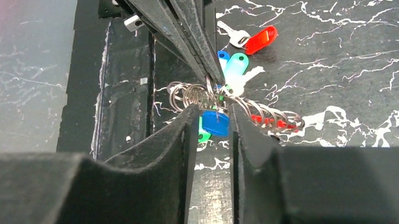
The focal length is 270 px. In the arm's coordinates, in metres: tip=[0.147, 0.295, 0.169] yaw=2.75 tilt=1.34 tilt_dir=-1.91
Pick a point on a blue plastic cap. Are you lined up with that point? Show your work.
Blue plastic cap: at (215, 123)
Where the gripper would land, going straight down: (246, 158)
Error right in the picture ≈ -0.008 m
Error up in the picture ≈ 0.005 m
Picture right, in the arm's axes = (cos(yaw), sin(yaw)) = (cos(2.75), sin(2.75)) = (-0.924, 0.382)
Picture up, in the arm's axes = (-sin(yaw), cos(yaw)) = (-0.382, -0.924)
Move = error right · picture right + error up · picture up = -0.008 · (-0.924, 0.382) + 0.005 · (-0.382, -0.924) = (0.005, -0.008) m
New position = tip + move = (0.147, 0.295) + (0.005, -0.008) = (0.152, 0.287) m
Distance to move = √(0.005² + (-0.008)²) = 0.009 m
Lined up (within 0.02 m)? 0.009 < 0.02, so yes
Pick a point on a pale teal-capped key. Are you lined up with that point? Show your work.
Pale teal-capped key: at (236, 65)
Where the gripper would land, going straight down: (246, 158)
Error right in the picture ≈ -0.005 m
Error up in the picture ≈ 0.107 m
Picture right, in the arm's axes = (cos(yaw), sin(yaw)) = (cos(2.75), sin(2.75)) = (-0.924, 0.382)
Picture up, in the arm's axes = (-sin(yaw), cos(yaw)) = (-0.382, -0.924)
Move = error right · picture right + error up · picture up = -0.005 · (-0.924, 0.382) + 0.107 · (-0.382, -0.924) = (-0.036, -0.101) m
New position = tip + move = (0.147, 0.295) + (-0.036, -0.101) = (0.111, 0.194) m
Distance to move = √((-0.036)² + (-0.101)²) = 0.107 m
Lined up (within 0.02 m)? 0.107 ≥ 0.02, so no
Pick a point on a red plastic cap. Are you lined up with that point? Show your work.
Red plastic cap: at (261, 38)
Where the gripper would land, going straight down: (246, 158)
Error right in the picture ≈ 0.027 m
Error up in the picture ≈ 0.129 m
Picture right, in the arm's axes = (cos(yaw), sin(yaw)) = (cos(2.75), sin(2.75)) = (-0.924, 0.382)
Picture up, in the arm's axes = (-sin(yaw), cos(yaw)) = (-0.382, -0.924)
Move = error right · picture right + error up · picture up = 0.027 · (-0.924, 0.382) + 0.129 · (-0.382, -0.924) = (-0.074, -0.109) m
New position = tip + move = (0.147, 0.295) + (-0.074, -0.109) = (0.073, 0.186) m
Distance to move = √((-0.074)² + (-0.109)²) = 0.132 m
Lined up (within 0.02 m)? 0.132 ≥ 0.02, so no
